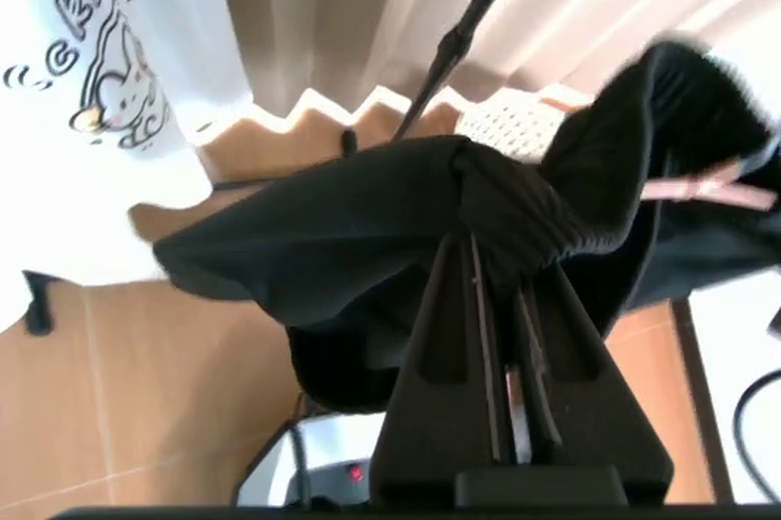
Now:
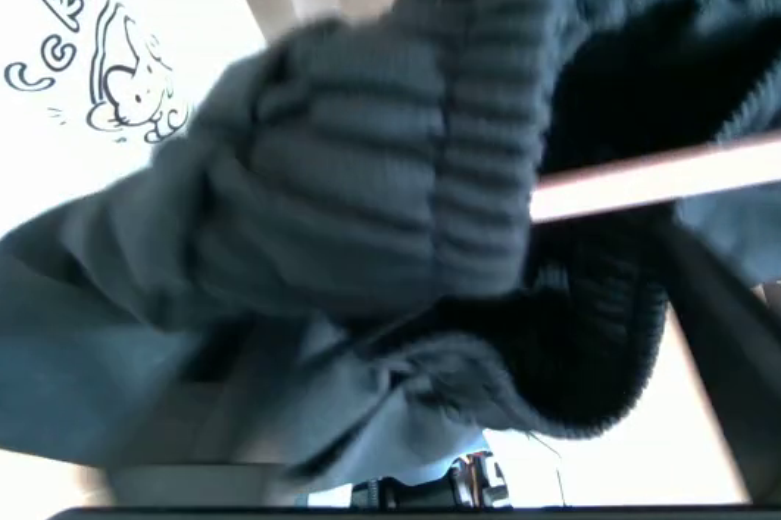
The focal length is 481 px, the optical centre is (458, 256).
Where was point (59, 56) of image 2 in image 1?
[61, 61]
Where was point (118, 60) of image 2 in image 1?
[112, 68]
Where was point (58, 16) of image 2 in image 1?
[68, 24]
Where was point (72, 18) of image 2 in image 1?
[80, 26]
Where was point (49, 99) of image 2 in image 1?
[42, 100]
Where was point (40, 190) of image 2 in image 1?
[17, 189]
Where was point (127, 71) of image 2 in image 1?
[118, 78]
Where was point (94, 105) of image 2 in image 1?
[82, 108]
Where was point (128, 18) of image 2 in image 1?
[126, 27]
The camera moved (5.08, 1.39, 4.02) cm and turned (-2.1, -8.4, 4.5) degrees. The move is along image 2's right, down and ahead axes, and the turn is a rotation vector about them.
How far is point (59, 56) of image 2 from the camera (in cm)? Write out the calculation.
In image 1: (61, 61)
Lens distortion: small
Corrected for the turn = (61, 61) rotated by (2.1, 8.4, -4.5) degrees = (150, 88)
Disparity in x = 150 - 59 = 91 px
Pixels from centre = 150 - 458 = -308 px
Depth = (focal length * move right - pixels from centre * move ahead) / disparity = (481 * 5.08 - (-308) * 4.02) / 91 = (2443.48 - (-1238.16)) / 91 = 3681.64 / 91 = 40.5 cm
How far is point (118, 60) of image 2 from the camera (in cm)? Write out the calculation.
In image 1: (112, 68)
Lens distortion: small
Corrected for the turn = (112, 68) rotated by (2.1, 8.4, -4.5) degrees = (193, 88)
Disparity in x = 193 - 118 = 75 px
Pixels from centre = 193 - 458 = -265 px
Depth = (focal length * move right - pixels from centre * move ahead) / disparity = (481 * 5.08 - (-265) * 4.02) / 75 = (2443.48 - (-1065.3)) / 75 = 3508.78 / 75 = 46.8 cm
